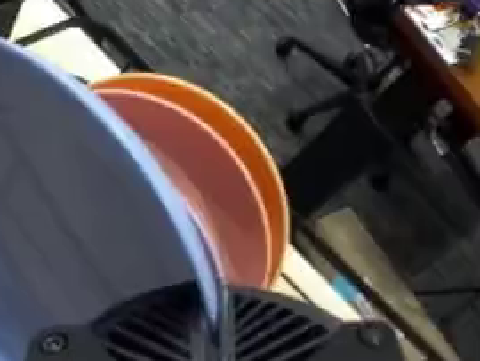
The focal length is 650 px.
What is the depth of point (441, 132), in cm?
290.3
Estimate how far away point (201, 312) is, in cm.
17.1
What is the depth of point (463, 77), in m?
1.350
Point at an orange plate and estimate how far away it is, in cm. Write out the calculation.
Location: (207, 171)
Edges: (147, 94), (268, 272)
Span in the image = sqrt((268 - 147)^2 + (272 - 94)^2) = 215 px
Real span: about 11.8 cm
Depth = focal length * real span / span in the image = 650 * 11.8 / 215 = 35.7 cm
